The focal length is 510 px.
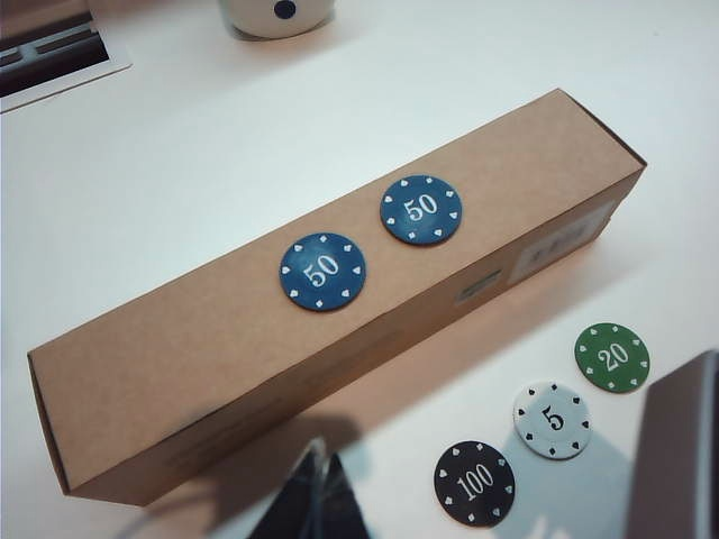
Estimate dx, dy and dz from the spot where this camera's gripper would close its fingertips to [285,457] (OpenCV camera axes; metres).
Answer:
(-0.033, 0.056, 0.162)

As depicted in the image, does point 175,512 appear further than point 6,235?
No

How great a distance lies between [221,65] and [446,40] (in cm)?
17.0

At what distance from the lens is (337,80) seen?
14.67 inches

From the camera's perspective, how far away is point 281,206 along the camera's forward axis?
0.325 metres

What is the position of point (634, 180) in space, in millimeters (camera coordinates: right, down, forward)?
(134, -46, 260)

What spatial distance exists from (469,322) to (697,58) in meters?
0.278

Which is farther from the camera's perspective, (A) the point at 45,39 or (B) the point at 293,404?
(A) the point at 45,39

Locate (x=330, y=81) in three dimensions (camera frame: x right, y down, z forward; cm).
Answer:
(-2.8, -13.8, 37.2)

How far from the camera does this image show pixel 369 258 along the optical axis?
23.2cm

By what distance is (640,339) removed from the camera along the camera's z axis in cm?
28.1

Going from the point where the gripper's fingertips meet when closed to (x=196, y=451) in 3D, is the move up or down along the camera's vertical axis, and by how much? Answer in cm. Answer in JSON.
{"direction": "down", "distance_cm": 4.2}

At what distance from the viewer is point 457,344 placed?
0.283 meters

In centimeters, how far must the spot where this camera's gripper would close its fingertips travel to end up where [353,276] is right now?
13.5

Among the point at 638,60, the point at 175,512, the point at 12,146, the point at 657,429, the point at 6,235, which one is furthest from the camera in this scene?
the point at 638,60

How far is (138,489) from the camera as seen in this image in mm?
225

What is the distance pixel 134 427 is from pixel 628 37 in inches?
16.48

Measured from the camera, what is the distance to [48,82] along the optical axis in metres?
0.376

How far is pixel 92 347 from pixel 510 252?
0.625 feet

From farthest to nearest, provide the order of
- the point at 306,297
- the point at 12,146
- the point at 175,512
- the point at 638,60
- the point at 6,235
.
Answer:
the point at 638,60 → the point at 12,146 → the point at 6,235 → the point at 175,512 → the point at 306,297

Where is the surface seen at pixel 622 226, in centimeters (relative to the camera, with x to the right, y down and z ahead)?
(15.6, -2.7, 31.5)

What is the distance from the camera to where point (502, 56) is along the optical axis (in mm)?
381

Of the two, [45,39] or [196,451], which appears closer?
[196,451]

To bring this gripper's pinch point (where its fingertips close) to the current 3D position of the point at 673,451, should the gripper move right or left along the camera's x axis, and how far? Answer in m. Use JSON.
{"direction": "right", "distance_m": 0.087}

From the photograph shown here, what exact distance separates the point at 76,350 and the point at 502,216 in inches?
7.72

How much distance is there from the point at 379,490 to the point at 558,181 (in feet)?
0.573

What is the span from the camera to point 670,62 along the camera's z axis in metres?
0.376
